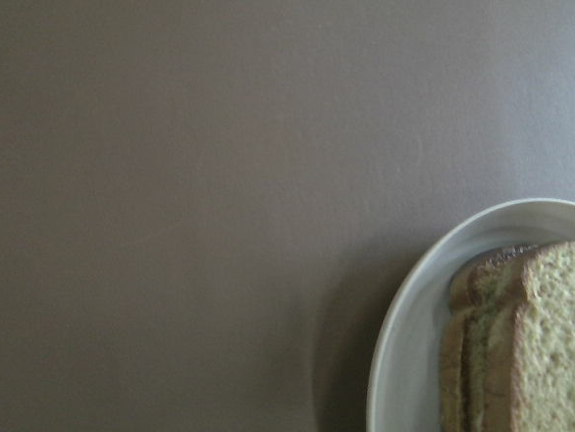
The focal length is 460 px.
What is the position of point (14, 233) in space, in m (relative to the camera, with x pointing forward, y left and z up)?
(0.175, 0.104, -0.007)

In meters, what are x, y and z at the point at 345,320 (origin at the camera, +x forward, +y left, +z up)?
(0.207, -0.027, -0.048)

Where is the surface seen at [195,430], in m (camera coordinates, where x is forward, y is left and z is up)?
(0.181, 0.037, -0.086)

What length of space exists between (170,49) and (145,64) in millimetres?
13

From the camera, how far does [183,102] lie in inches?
8.00

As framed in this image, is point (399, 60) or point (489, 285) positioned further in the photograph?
point (399, 60)

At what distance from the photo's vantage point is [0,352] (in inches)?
6.59

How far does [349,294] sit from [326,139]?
74 mm

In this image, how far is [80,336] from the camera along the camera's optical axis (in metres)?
0.176

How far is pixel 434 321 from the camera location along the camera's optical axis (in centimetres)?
21.2

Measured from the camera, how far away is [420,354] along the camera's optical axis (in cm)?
20.6

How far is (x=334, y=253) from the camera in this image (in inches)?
8.31

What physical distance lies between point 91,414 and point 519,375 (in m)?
0.164

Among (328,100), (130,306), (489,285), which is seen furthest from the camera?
(328,100)

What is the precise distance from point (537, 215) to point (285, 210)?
12.6 centimetres

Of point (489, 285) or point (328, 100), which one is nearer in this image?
point (489, 285)

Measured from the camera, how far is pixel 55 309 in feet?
0.574

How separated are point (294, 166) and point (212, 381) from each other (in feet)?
0.330

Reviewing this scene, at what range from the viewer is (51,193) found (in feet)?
0.595

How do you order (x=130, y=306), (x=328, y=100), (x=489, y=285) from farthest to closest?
(x=328, y=100)
(x=489, y=285)
(x=130, y=306)

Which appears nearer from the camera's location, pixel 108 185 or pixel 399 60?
pixel 108 185

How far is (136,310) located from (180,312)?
1.7 centimetres

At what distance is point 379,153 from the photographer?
0.227 metres
